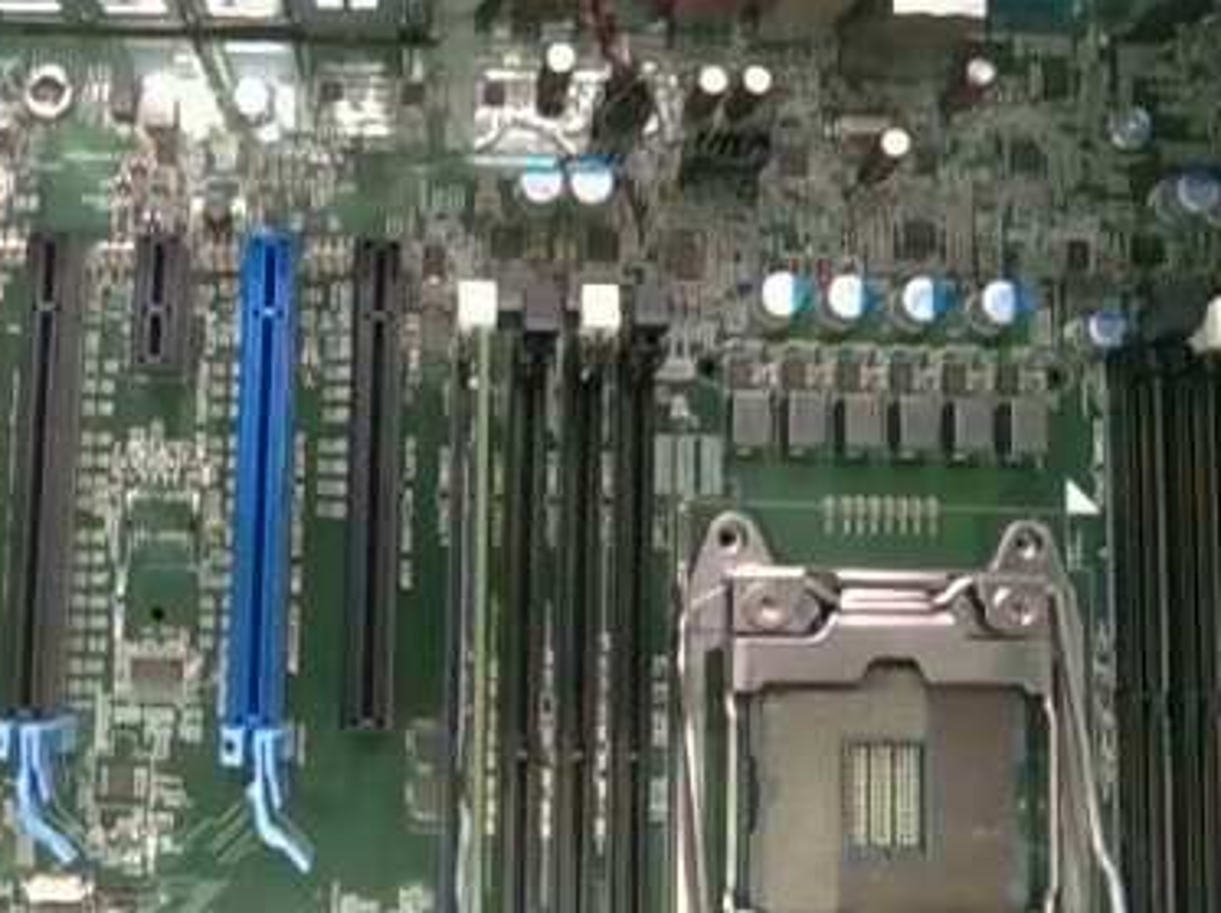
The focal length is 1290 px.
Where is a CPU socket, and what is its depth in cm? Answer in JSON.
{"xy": [892, 868], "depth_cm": 23.7}
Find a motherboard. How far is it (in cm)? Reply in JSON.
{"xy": [659, 499], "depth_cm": 24.6}
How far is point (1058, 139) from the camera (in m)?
0.254
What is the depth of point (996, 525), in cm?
24.6
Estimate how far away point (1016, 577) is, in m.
0.241
